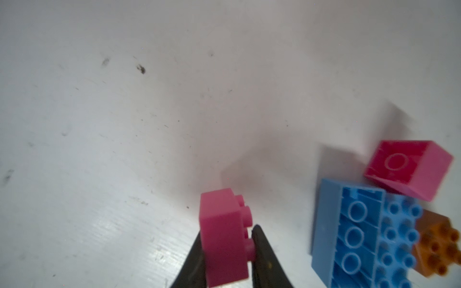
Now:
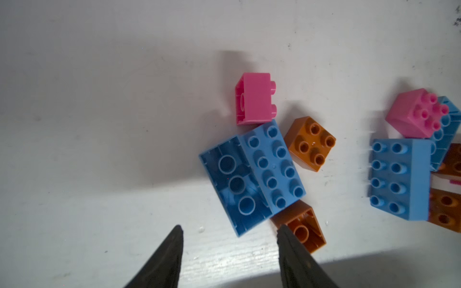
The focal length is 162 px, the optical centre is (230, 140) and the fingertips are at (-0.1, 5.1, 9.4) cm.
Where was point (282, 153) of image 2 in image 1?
[412, 237]
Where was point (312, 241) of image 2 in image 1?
out of view
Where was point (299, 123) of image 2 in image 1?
[432, 217]
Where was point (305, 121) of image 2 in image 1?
[442, 221]
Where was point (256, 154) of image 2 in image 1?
[386, 221]
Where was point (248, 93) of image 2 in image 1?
[425, 162]
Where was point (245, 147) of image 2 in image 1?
[382, 207]
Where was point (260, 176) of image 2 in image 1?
[378, 244]
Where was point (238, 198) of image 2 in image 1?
[348, 251]
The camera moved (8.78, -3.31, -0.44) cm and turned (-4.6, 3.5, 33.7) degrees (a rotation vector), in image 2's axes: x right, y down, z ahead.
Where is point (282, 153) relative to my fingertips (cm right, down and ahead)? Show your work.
Match in image 1: (412, 237)
Lens distortion: small
With the camera's turn undone = (412, 237) rotated by (4.6, -3.5, -33.7) degrees = (406, 112)
Parallax in x = 406 - 282 = 124 px
Pixels from centre = 406 - 230 = 176 px
Depth = (focal length * move right - pixels from centre * move ahead) / parallax = (162 * 8.78 - 176 * (-0.44)) / 124 = (1422.36 - (-77.44)) / 124 = 1499.8 / 124 = 12.1 cm
Right of the camera = (x - centre x) * depth / focal length = (282 - 230) * 12.1 / 162 = 3.9 cm
Down from the camera = (y - centre y) * depth / focal length = (153 - 140) * 12.1 / 162 = 1.0 cm
Offset = (right, down, depth) - fingertips = (3.9, 1.0, 12.1) - (-0.1, 5.1, 9.4) = (4.0, -4.1, 2.7) cm
Between the fingers? no
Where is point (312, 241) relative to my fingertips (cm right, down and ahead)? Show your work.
Match in image 1: out of view, so can't triangulate
Estimated depth ≈ 13.0 cm
Right of the camera ≈ 6.6 cm
Down from the camera ≈ 7.6 cm
Offset = (right, down, depth) - fingertips = (6.6, 7.6, 13.0) - (-0.1, 5.1, 9.4) = (6.7, 2.5, 3.6) cm
Between the fingers? no
